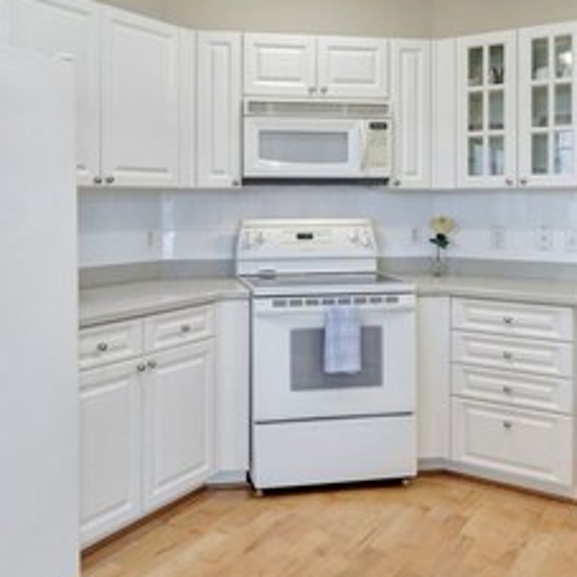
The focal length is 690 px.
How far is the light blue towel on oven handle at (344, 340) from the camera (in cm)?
320.1
